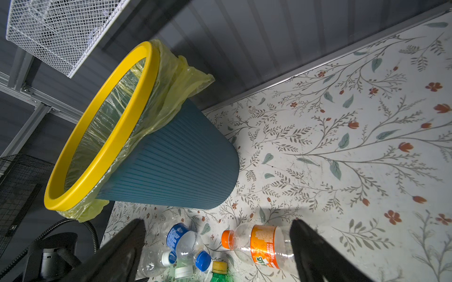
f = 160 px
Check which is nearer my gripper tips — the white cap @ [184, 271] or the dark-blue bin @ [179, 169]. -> dark-blue bin
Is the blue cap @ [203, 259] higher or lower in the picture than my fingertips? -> lower
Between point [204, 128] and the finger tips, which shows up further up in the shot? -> point [204, 128]
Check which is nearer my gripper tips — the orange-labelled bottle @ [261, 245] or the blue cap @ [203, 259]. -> orange-labelled bottle
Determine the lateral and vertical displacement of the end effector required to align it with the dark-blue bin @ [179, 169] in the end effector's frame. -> left by 59 mm, down by 72 mm
